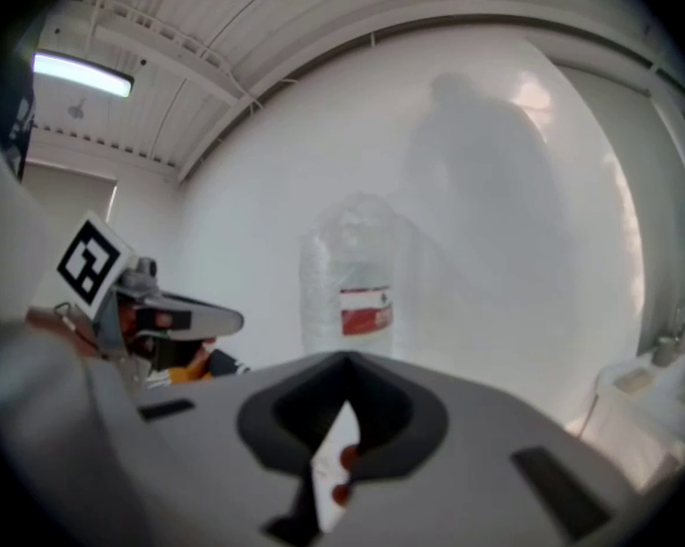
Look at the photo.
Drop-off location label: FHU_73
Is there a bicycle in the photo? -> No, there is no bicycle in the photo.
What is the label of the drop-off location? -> The drop-off location label is FHU_73.
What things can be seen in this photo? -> A clear plastic container with a red and white label, a gripper, a square marker, a ceiling light, a white wall and a shadow.
Looking at this photo, would you say the spot at pixel (364, 287) is nearer to the camera than the surface at (283, 272)? (yes/no) -> Yes
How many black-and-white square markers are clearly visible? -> There is one black-and-white square marker.
At what distance from the camera does the surface at (281, 225) appear? Use a full sentence. -> Along the camera's viewing axis, the surface at (281, 225) is 83cm out.
ok so the surface at (504, 284) and the surface at (419, 120), which one is further away from the camera in this shot
Use a full sentence. -> Between the surface at (504, 284) and the surface at (419, 120), the one lying at greater depth is the surface at (419, 120).
For this image, determine the depth of the surface at (409, 158). Use a full sentence. -> The z-distance from the camera to the surface at (409, 158) is 54cm.
